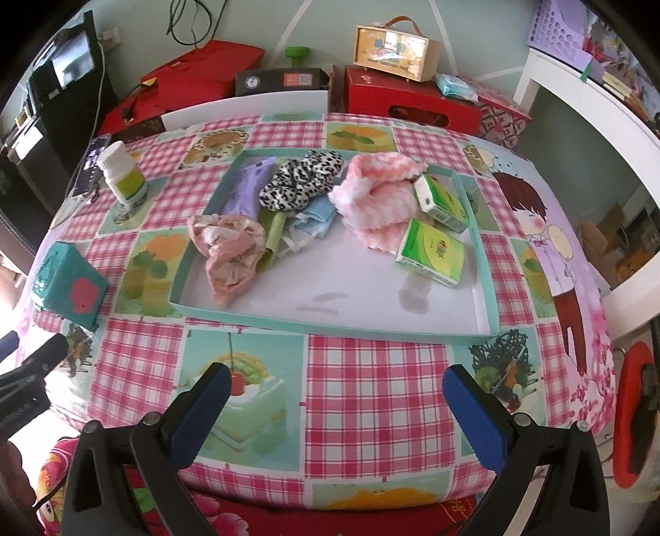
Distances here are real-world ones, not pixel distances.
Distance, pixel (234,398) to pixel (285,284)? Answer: Around 111 mm, point to point.
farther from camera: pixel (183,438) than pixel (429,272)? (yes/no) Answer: no
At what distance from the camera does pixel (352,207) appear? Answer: Close to 204 mm.
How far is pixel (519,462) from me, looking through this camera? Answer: It's roughly 43 mm from the lens.
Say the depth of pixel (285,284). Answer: About 229 mm.
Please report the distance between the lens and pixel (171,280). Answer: 231 mm or so.
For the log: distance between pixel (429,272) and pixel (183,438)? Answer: The distance is about 222 mm.
